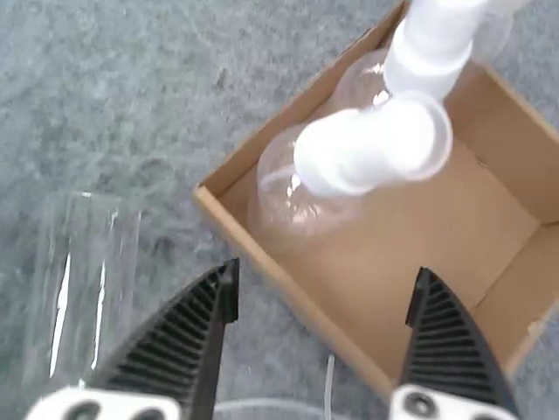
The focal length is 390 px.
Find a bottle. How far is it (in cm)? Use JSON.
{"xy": [428, 54], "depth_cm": 11.7}
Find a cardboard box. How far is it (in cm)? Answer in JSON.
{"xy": [478, 223], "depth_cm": 25.3}
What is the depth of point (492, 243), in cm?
25.1
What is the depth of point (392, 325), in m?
0.229
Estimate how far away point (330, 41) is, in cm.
27.1
